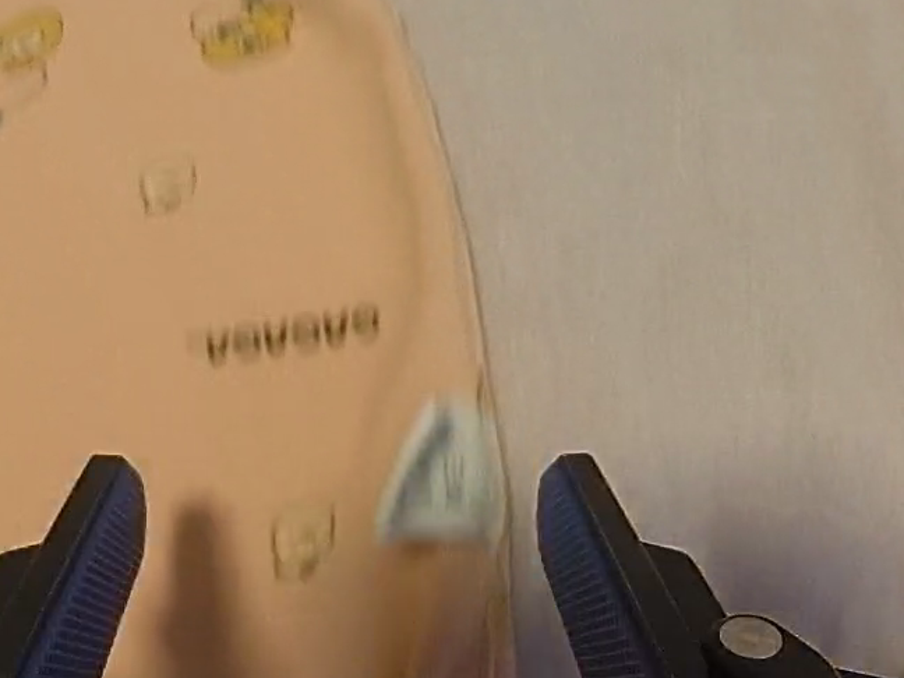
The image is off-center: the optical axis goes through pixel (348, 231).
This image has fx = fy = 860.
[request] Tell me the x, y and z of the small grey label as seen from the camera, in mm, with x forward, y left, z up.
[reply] (126, -13, -33)
